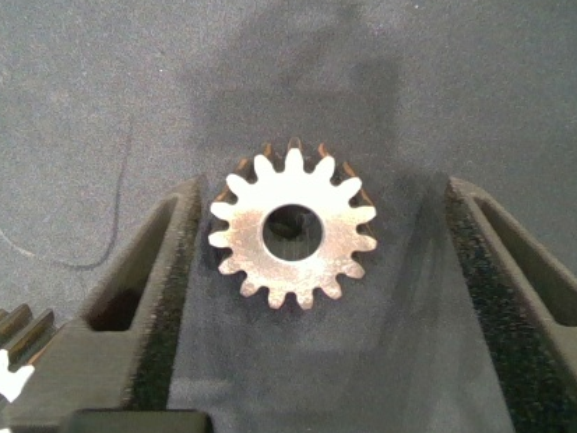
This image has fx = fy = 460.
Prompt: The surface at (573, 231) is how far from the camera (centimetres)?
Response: 13.7

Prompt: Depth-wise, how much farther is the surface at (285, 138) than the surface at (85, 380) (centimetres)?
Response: 6.4

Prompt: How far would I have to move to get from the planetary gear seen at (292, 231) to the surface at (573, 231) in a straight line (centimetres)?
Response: 8.5

